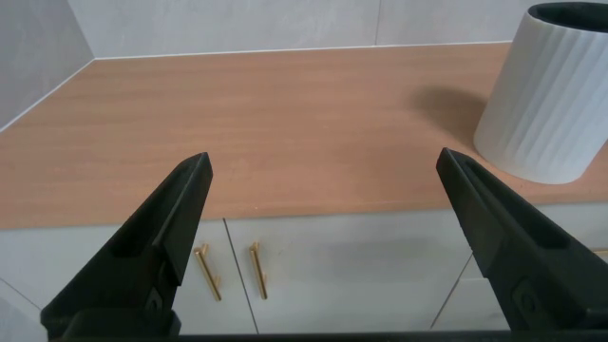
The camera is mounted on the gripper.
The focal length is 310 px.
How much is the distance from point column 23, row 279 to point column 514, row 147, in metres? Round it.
roughly 0.83 metres
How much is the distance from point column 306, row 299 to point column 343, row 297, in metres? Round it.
roughly 0.08 metres
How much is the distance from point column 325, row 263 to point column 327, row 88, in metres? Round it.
roughly 0.38 metres
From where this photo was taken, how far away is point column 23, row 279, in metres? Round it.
roughly 0.53 metres
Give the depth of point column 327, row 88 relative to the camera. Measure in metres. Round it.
roughly 0.69 metres
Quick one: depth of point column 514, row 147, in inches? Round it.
roughly 17 inches
